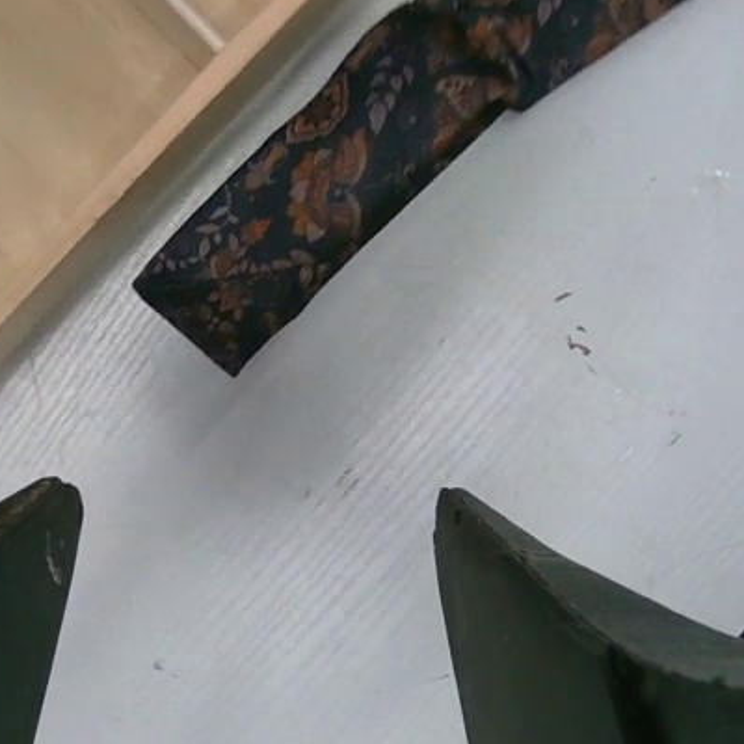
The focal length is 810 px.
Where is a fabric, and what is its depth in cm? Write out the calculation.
Position in the image: (518, 19)
Edge pixels: (367, 33), (462, 150)
Span in the image = √((462 − 367)² + (150 − 33)²) = 151 px
True span ≈ 4.2 cm
Distance from the camera = focal length × true span / span in the image = 810 × 4.2 / 151 = 22.5 cm
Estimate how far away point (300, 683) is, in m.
0.266
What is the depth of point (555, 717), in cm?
8.2
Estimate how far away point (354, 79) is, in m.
0.226
